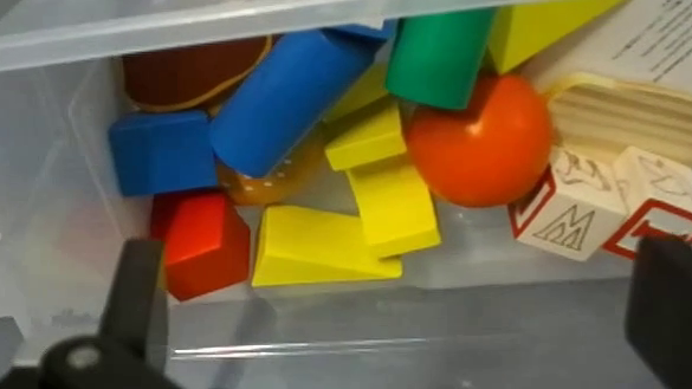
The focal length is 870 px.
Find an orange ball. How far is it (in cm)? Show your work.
Position in the image: (478, 138)
Edges: (425, 179), (548, 107)
Size in pixels = √((548 − 425)² + (179 − 107)²) = 143 px
Physical size ≈ 4.9 cm
Distance = focal length × physical size / size in pixels = 870 × 4.9 / 143 = 29.8 cm
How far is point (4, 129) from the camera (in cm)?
25.6
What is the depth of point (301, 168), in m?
0.34
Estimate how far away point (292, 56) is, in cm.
28.6
